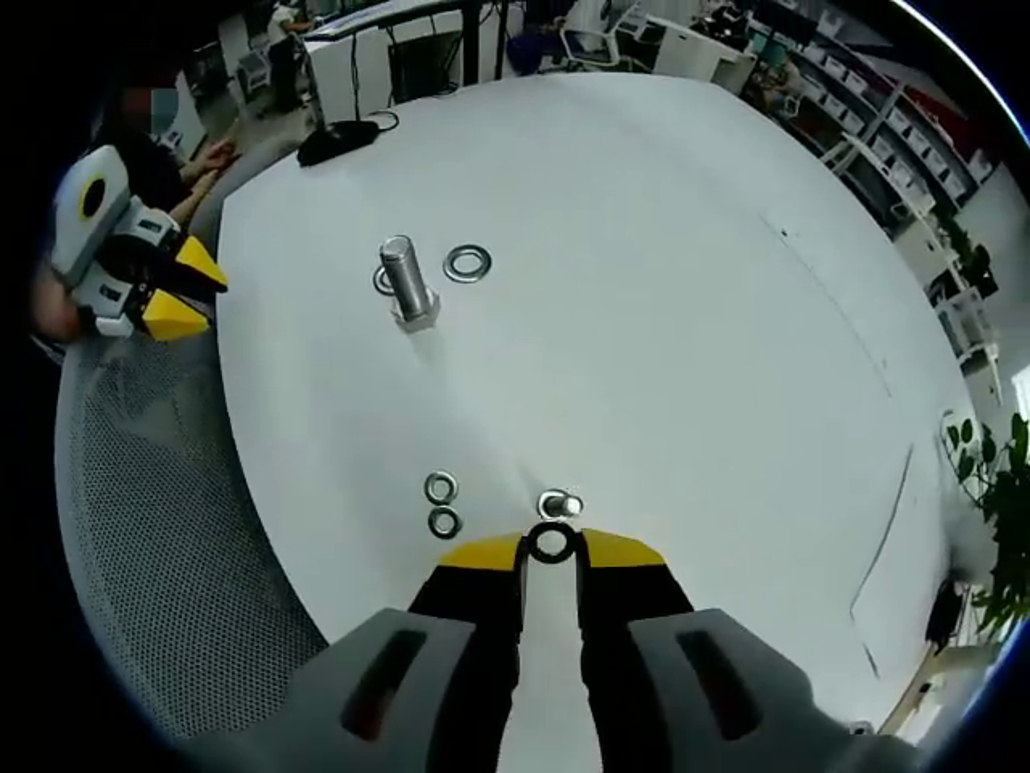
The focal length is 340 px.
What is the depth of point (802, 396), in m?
0.23
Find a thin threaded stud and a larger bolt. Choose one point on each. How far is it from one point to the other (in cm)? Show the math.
Thin threaded stud: at (559, 506), depth ≈ 18.9 cm
Larger bolt: at (404, 281), depth ≈ 18.1 cm
Offset in the image plane ≈ 15.9 cm
Depth offset = 18.9 − 18.1 = 0.8 cm
Total distance = √(offset in the image plane² + depth offset²) = √(15.9² + 0.8²) = 15.9 cm
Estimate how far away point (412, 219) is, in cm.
25.8
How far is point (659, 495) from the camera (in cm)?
19.6
